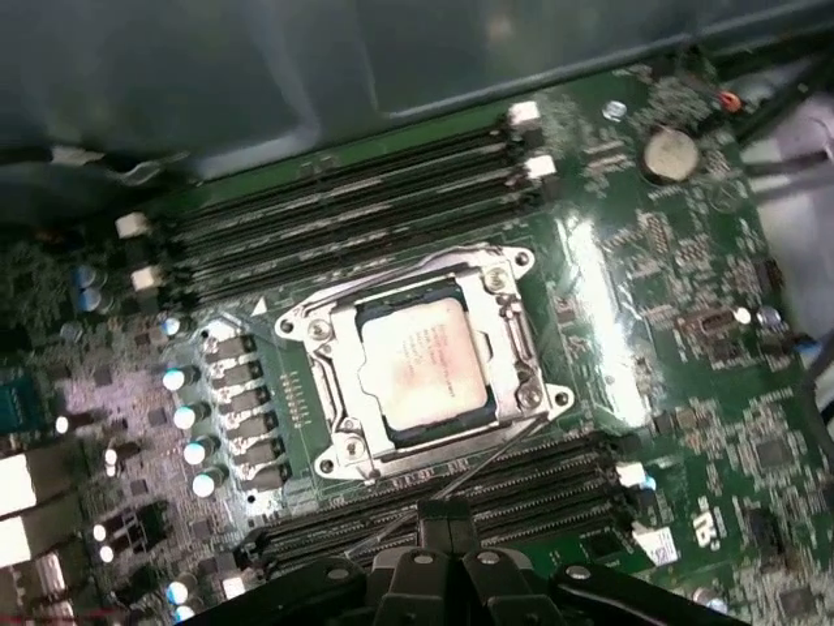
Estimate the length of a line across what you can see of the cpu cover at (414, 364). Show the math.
True span ~ 8.3 cm
Endpoints: (318, 394), (529, 330)
Span in the image = sqrt((529 - 318)**2 + (394 - 330)**2) = 220 px
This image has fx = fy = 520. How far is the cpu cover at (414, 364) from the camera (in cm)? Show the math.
Depth = focal length * true span / span in the image = 520 * 8.3 / 220 = 19.6 cm
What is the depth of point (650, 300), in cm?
20.2
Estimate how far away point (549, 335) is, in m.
0.201
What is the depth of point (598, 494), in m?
0.194
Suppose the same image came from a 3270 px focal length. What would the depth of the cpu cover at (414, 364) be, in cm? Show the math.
Depth = focal length * true span / span in the image = 3270 * 8.3 / 220 = 123.4 cm
